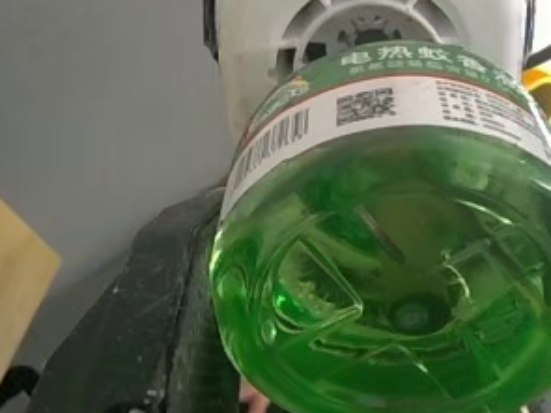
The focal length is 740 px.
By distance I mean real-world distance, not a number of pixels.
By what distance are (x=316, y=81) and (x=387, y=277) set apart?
26mm

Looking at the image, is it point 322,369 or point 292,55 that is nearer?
point 322,369

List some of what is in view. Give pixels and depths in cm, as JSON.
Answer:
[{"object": "bottle", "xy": [398, 268], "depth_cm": 8.4}]

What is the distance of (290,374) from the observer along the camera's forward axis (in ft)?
0.30

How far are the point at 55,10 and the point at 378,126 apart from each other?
0.66 m

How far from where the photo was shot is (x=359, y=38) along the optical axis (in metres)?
0.13

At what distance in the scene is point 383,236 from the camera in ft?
0.27

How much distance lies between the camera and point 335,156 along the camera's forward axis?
0.251 ft

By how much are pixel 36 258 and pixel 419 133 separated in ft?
1.64

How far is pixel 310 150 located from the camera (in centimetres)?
7.8

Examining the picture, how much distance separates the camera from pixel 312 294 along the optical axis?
87 mm

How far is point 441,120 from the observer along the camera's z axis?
7.6 cm

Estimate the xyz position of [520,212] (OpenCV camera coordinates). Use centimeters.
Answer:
(2.6, 0.1, 7.7)

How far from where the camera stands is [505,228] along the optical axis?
0.258 ft

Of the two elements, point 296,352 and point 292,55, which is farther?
point 292,55

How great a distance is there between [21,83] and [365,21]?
2.092 ft

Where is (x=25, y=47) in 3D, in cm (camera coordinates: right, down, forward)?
(-22.8, -14.6, 68.8)
